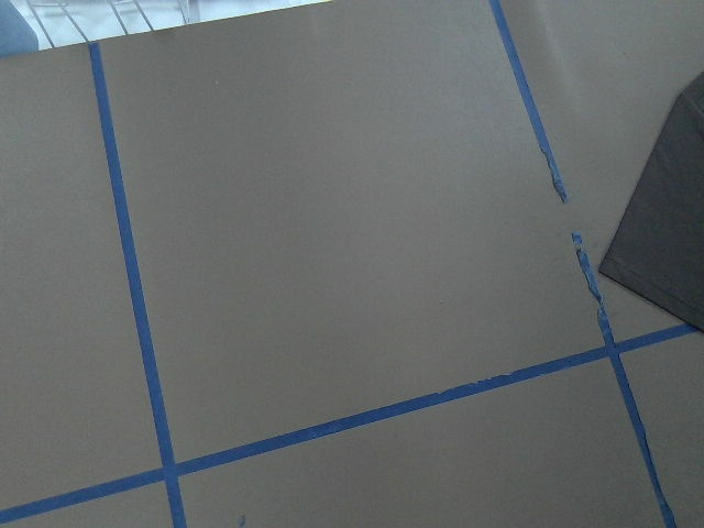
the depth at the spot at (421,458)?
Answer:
About 43.8 cm.
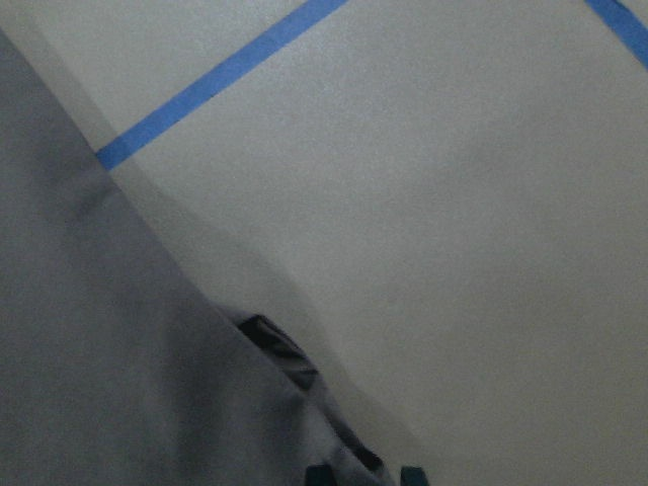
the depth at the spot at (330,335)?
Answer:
About 16.7 cm.
